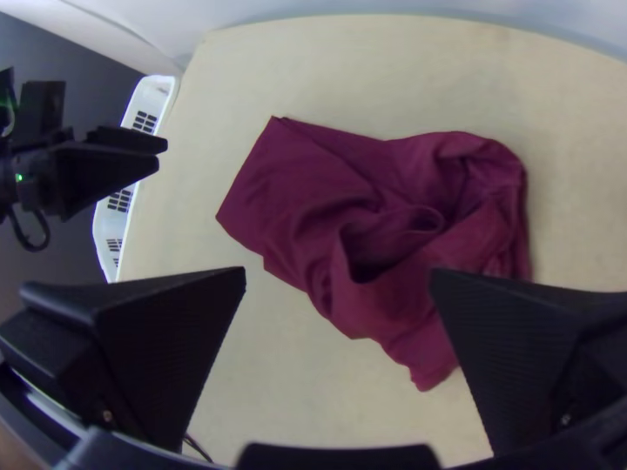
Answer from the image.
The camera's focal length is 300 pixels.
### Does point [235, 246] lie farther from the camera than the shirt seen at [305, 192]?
yes

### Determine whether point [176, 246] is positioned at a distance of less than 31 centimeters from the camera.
no

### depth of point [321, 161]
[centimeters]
28.8 centimeters

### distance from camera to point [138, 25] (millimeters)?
541 millimeters

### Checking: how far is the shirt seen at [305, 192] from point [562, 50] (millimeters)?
307 millimeters

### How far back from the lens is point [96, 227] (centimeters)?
84.1 centimeters

